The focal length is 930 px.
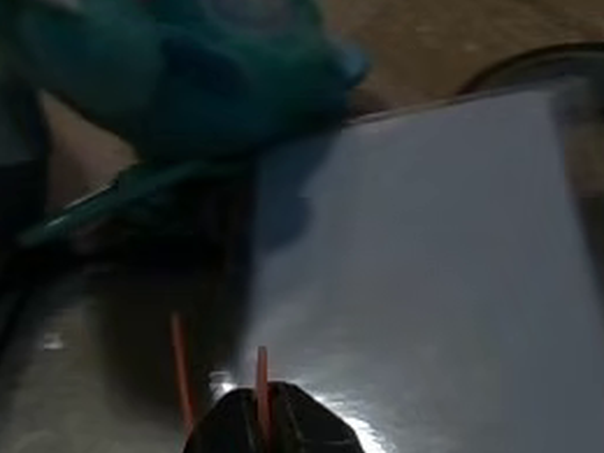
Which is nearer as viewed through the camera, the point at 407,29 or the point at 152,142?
the point at 152,142

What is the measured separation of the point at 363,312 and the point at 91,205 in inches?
2.46

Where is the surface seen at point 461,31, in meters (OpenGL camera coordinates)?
(0.039, 0.048, -0.244)

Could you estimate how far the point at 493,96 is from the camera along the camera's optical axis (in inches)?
7.56

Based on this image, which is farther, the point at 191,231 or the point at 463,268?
the point at 191,231

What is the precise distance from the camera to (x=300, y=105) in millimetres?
194

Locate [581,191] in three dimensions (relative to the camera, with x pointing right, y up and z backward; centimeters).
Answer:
(4.9, 0.6, -17.1)

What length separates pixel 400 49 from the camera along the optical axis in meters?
0.24

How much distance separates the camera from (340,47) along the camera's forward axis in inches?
8.34

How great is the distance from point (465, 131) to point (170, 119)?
0.06 m

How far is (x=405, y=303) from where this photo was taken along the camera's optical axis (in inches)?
6.19

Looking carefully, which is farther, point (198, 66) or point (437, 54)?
point (437, 54)

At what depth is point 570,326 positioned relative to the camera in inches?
5.81

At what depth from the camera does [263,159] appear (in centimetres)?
19.3

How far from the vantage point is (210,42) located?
6.99 inches

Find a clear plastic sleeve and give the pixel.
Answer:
[428, 361]

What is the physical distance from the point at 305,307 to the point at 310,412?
0.07 metres

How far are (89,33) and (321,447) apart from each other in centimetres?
9.8
